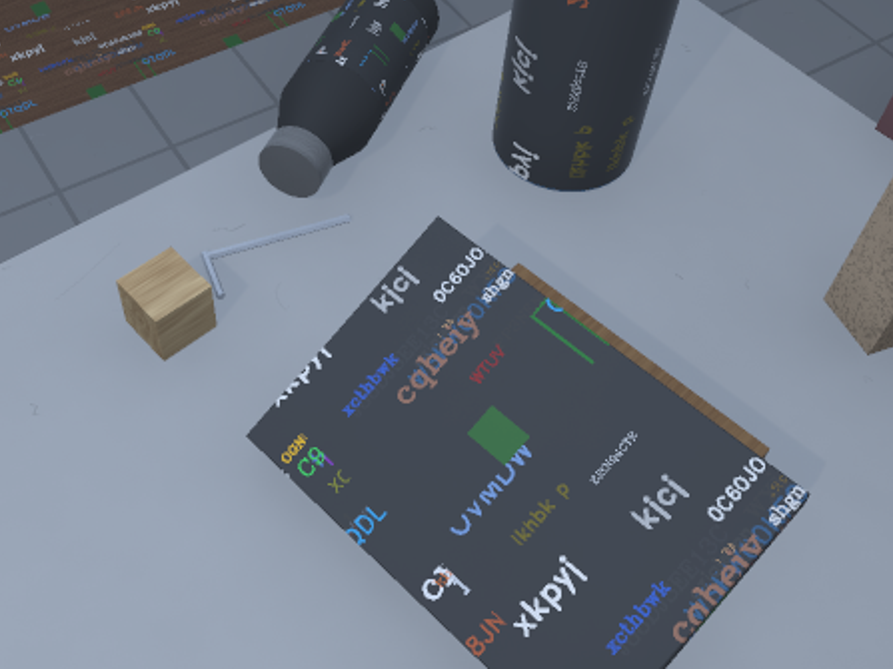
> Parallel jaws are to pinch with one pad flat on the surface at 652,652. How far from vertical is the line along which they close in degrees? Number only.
25
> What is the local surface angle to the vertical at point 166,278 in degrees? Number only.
90
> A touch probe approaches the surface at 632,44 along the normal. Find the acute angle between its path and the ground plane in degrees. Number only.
0
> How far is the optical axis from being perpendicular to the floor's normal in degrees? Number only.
54
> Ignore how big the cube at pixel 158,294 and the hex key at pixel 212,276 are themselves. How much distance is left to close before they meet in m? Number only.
0.008
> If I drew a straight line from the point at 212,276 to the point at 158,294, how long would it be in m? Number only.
0.041
